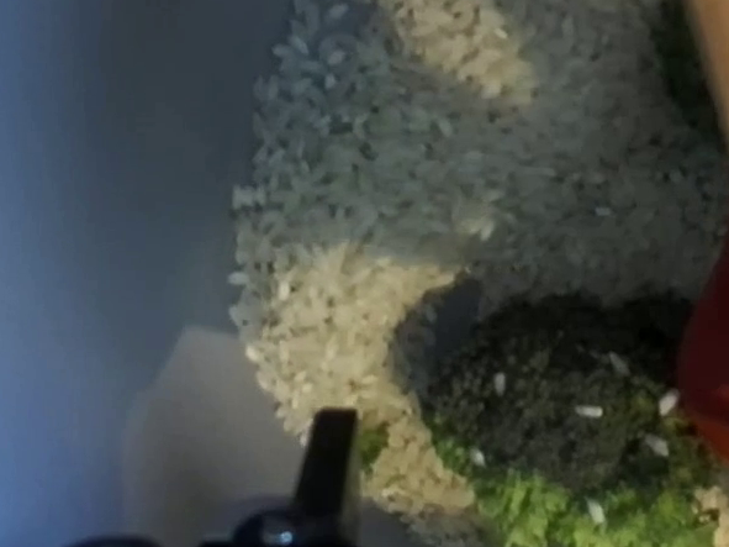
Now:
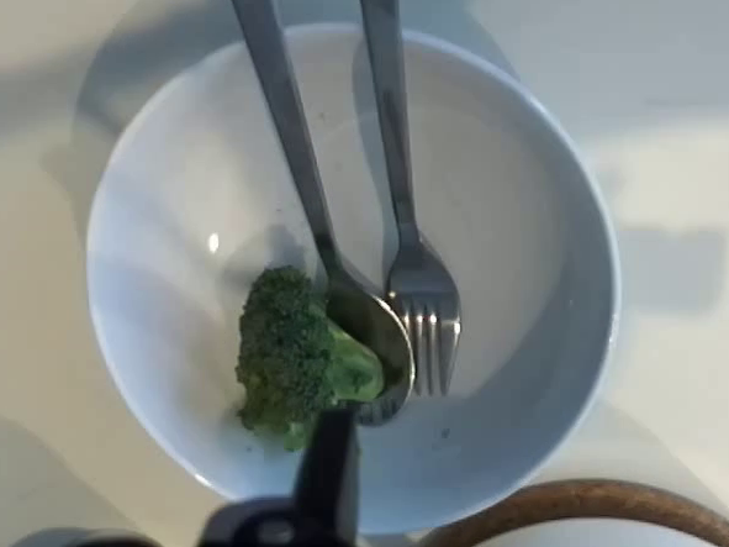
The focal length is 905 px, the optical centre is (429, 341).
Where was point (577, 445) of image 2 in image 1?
out of view
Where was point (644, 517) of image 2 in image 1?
out of view
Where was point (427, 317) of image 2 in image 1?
out of view
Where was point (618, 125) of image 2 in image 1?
out of view
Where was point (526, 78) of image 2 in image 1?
out of view
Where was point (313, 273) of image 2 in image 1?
out of view
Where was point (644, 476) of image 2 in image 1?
out of view
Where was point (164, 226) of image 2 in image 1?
out of view
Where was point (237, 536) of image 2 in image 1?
on the gripper
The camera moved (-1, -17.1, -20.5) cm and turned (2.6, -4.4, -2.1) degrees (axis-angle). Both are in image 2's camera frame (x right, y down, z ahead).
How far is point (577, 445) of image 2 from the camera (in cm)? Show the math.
In image 1: out of view, so can't triangulate
Depth ~ 37.4 cm
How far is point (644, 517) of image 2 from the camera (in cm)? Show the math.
In image 1: out of view, so can't triangulate
Depth ~ 36.5 cm
